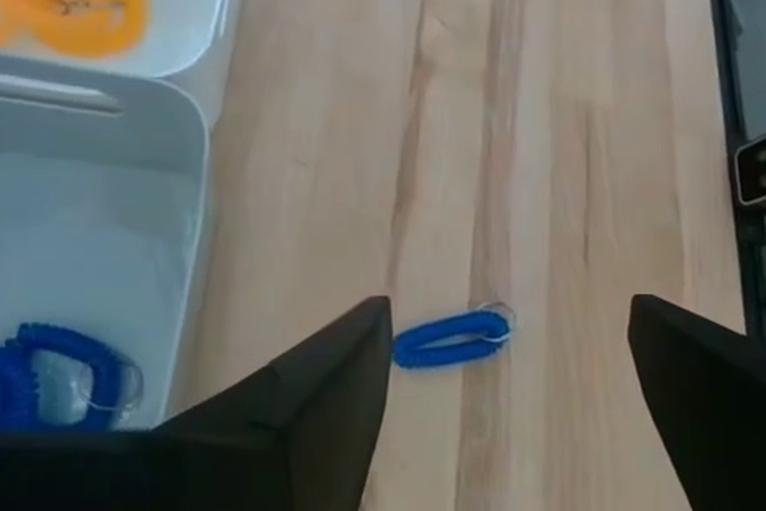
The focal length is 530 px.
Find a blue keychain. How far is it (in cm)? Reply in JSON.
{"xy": [452, 336], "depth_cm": 28.1}
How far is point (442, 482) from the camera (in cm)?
26.1
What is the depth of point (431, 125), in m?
0.322
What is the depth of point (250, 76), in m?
0.301
